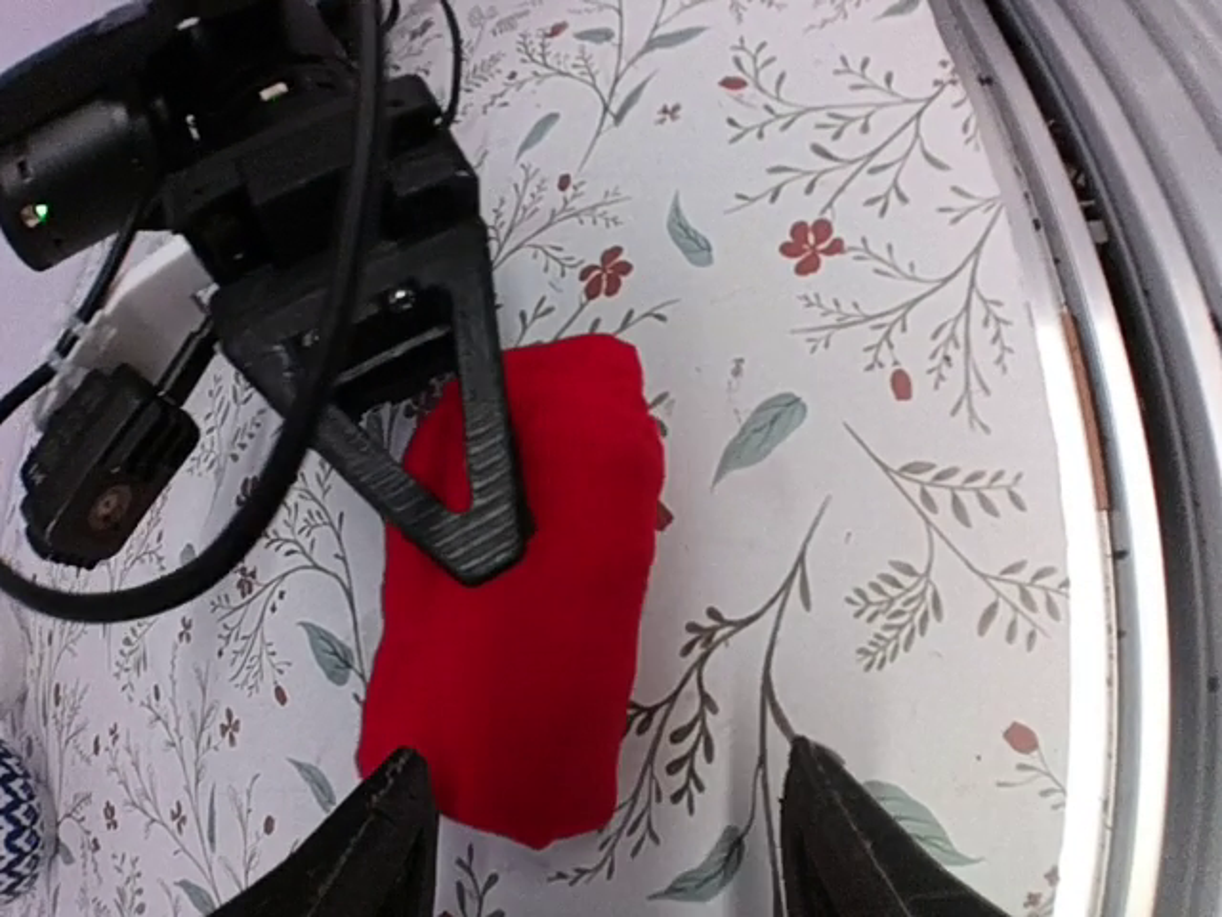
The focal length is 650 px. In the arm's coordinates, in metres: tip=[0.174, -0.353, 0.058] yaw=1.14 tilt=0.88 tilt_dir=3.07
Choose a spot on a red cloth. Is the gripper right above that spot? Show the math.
Red cloth: at (503, 679)
Going straight down, the gripper lands at: (701, 747)
Offset right in the image ≈ -0.026 m
Offset up in the image ≈ 0.016 m
Image right, in the arm's axes = (cos(yaw), sin(yaw)) = (cos(1.14), sin(1.14)) = (0.418, 0.909)
Image up, in the arm's axes = (-sin(yaw), cos(yaw)) = (-0.909, 0.418)
Move = offset right · image right + offset up · image up = -0.026 · (0.418, 0.909) + 0.016 · (-0.909, 0.418) = (-0.025, -0.017) m
New position = tip + move = (0.174, -0.353) + (-0.025, -0.017) = (0.149, -0.370) m
Distance to move = √((-0.025)² + (-0.017)²) = 0.030 m
Lined up (within 0.02 m)? 0.030 ≥ 0.02, so no
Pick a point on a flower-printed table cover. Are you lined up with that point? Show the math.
Flower-printed table cover: at (745, 190)
Going straight down, the gripper lands at: (701, 747)
Offset right in the image ≈ 0.024 m
Offset up in the image ≈ 0.154 m
Image right, in the arm's axes = (cos(yaw), sin(yaw)) = (cos(1.14), sin(1.14)) = (0.418, 0.909)
Image up, in the arm's axes = (-sin(yaw), cos(yaw)) = (-0.909, 0.418)
Move = offset right · image right + offset up · image up = 0.024 · (0.418, 0.909) + 0.154 · (-0.909, 0.418) = (-0.130, 0.086) m
New position = tip + move = (0.174, -0.353) + (-0.130, 0.086) = (0.044, -0.267) m
Distance to move = √((-0.130)² + 0.086²) = 0.156 m
Lined up (within 0.02 m)? 0.156 ≥ 0.02, so no
